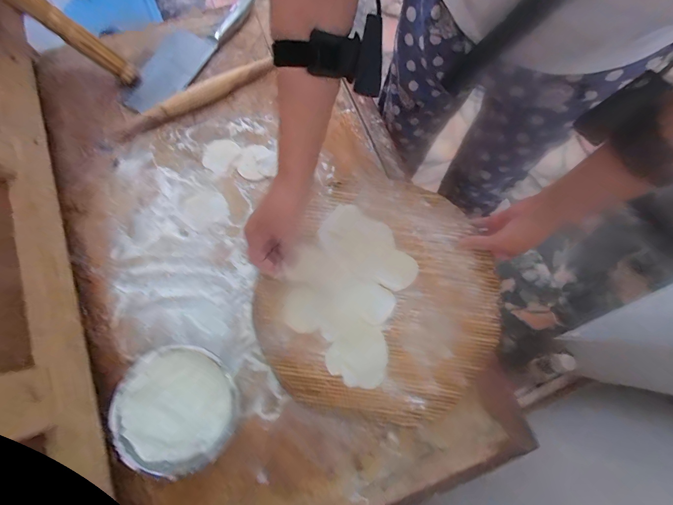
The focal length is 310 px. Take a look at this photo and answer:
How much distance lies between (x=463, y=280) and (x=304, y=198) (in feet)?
0.85

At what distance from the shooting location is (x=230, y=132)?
523 millimetres

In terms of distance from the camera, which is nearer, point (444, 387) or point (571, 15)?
point (571, 15)

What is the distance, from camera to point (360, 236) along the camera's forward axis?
1.565 ft

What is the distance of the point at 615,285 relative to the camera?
42.53 inches

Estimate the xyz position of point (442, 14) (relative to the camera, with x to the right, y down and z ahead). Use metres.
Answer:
(0.160, -0.360, 0.465)

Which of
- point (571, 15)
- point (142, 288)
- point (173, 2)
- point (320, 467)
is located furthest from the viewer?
point (173, 2)

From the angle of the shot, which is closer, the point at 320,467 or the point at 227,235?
the point at 320,467

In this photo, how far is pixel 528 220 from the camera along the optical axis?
40.1 cm

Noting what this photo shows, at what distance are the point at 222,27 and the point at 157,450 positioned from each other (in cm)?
67.8

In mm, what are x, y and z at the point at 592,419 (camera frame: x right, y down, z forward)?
(566, 370, 680)

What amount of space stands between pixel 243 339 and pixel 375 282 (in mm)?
208

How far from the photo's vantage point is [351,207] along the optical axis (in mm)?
486

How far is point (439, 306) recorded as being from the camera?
1.455ft

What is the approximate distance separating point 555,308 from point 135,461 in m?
1.24

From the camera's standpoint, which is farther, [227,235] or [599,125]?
[227,235]

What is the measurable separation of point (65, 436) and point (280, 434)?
23.3cm

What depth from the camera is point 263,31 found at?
580 mm

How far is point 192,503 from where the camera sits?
0.39m

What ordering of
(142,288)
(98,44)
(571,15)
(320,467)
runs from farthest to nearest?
(98,44)
(142,288)
(320,467)
(571,15)

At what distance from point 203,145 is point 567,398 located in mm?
1003

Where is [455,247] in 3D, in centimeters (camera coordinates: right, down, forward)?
(17.9, -0.8, 46.2)

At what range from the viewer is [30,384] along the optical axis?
12.38 inches
